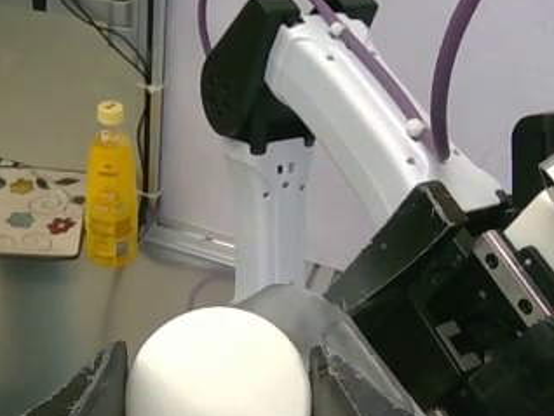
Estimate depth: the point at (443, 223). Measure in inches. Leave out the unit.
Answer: 10.1
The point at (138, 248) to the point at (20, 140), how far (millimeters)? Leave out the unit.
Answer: 300
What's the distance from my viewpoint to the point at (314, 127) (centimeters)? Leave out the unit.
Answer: 45.9
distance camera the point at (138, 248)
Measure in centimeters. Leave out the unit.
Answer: 94.5
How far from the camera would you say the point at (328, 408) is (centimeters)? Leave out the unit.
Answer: 11.2
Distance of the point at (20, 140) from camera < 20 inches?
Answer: no
